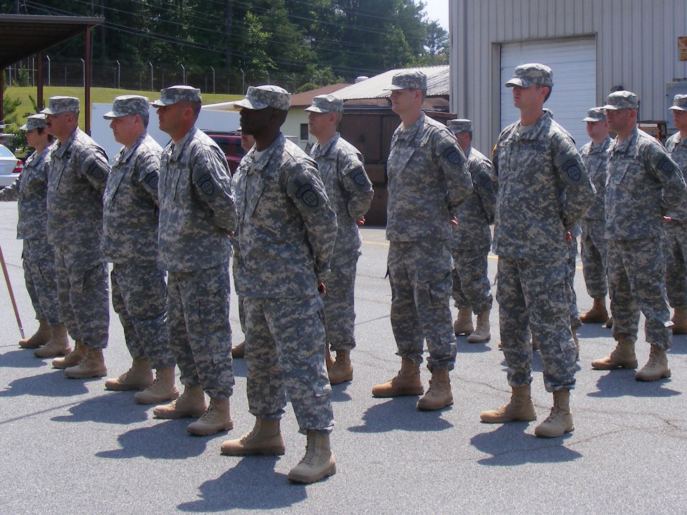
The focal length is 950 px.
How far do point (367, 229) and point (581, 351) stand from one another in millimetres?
11950

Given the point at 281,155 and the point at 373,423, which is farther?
the point at 373,423

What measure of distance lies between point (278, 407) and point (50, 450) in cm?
138

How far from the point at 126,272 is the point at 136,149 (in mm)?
832

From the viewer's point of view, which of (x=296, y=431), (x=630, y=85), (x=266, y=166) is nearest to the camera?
(x=266, y=166)

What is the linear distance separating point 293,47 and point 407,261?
238ft

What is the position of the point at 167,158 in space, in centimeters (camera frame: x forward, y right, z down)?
(577, -105, -59)

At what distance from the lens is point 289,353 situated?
4852 millimetres

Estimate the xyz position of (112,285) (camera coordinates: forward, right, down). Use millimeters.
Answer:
(6701, -1601, 194)

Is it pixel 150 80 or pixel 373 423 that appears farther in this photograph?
pixel 150 80

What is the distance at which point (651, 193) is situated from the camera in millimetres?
7090

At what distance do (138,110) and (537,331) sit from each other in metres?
3.09

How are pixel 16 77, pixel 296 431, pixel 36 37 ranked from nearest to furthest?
pixel 296 431 < pixel 36 37 < pixel 16 77

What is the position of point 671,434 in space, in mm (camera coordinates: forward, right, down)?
(5566, 1937, 1048)

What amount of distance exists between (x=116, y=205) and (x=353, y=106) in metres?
17.9

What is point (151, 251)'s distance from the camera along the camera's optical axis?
6417 millimetres

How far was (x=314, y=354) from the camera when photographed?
16.0ft

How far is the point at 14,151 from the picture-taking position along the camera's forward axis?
37.1 metres

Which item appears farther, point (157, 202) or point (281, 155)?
point (157, 202)

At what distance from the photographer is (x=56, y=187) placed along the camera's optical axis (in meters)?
7.27

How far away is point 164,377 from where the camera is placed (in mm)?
6539

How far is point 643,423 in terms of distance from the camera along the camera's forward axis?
5.83 metres

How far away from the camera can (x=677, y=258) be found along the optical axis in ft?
27.6
